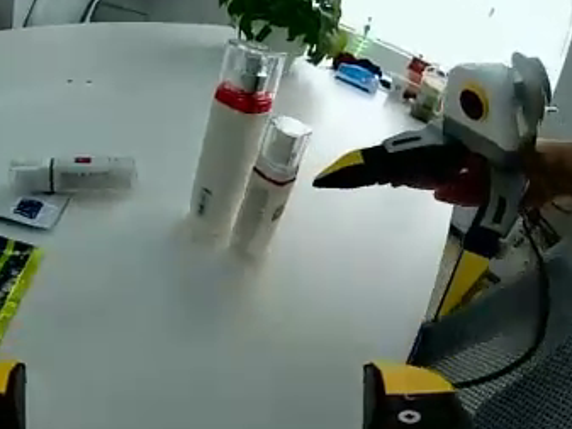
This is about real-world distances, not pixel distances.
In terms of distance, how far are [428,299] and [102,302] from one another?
309 mm

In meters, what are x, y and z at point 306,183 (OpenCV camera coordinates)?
(0.026, -0.038, 0.452)

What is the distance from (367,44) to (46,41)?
1.44 meters

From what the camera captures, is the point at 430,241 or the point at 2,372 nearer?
the point at 2,372

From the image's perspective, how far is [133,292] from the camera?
9.23 inches

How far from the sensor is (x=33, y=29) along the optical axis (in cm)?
75.0

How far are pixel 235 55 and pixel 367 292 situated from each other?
23.4cm

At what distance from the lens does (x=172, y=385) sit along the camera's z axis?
0.19 meters

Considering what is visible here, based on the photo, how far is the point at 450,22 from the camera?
190.3cm

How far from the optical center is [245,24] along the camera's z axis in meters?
0.87

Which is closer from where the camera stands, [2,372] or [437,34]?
[2,372]

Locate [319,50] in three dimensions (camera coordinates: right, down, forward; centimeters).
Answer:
(11.9, -47.2, 96.8)

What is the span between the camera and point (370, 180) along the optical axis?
29.8 centimetres

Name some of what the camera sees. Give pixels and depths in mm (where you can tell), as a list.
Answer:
- small white tube [72,173]: 274 mm
- clear cap [286,144]
- potted plant [289,0]: 834 mm
- white round table [157,343]: 211 mm
- blue sachet [31,209]: 249 mm

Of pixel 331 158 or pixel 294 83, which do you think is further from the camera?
pixel 294 83

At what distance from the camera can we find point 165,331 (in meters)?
0.22

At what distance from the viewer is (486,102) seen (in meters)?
0.22

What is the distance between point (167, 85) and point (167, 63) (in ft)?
0.55
